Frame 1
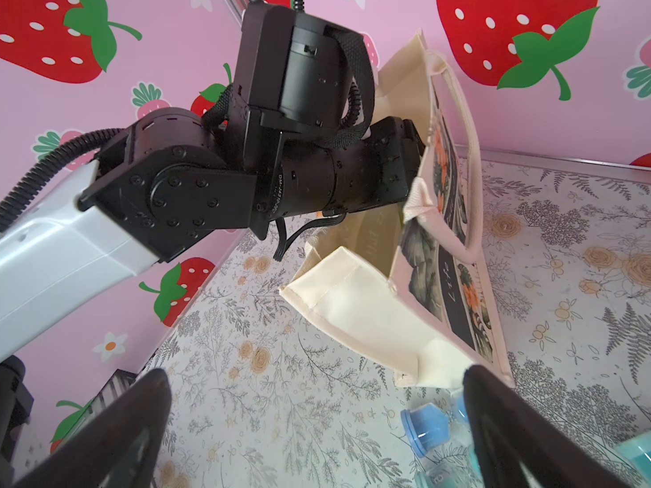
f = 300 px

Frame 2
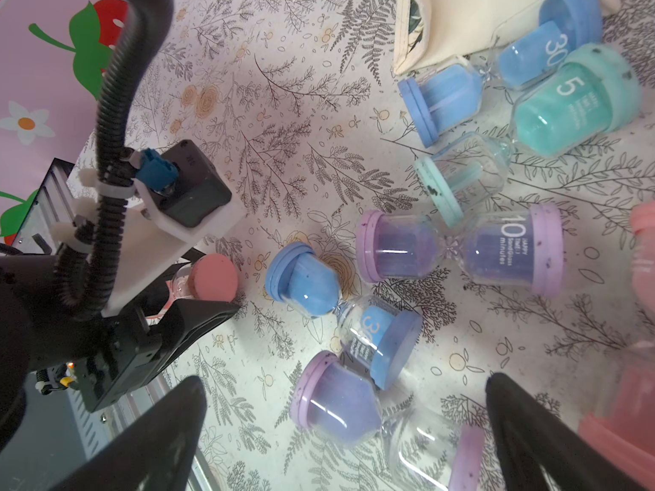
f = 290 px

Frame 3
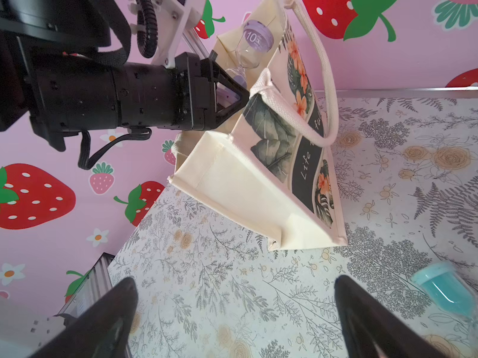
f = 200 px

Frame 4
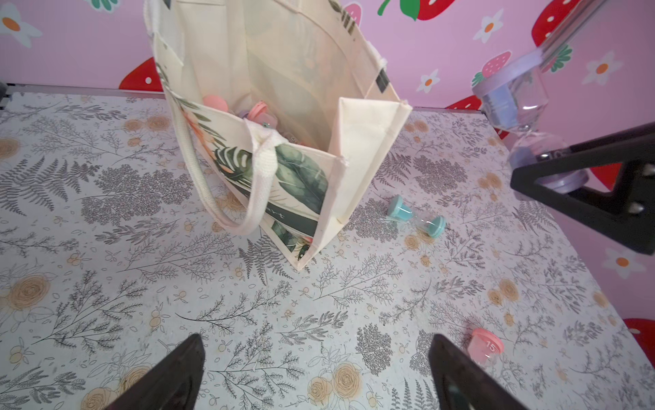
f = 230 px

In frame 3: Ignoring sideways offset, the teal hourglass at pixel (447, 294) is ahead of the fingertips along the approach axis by seventy-eight millimetres.
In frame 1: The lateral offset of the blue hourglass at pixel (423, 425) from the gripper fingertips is one hundred twenty-one millimetres right.
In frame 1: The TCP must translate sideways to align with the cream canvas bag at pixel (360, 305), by thirty-eight millimetres right.
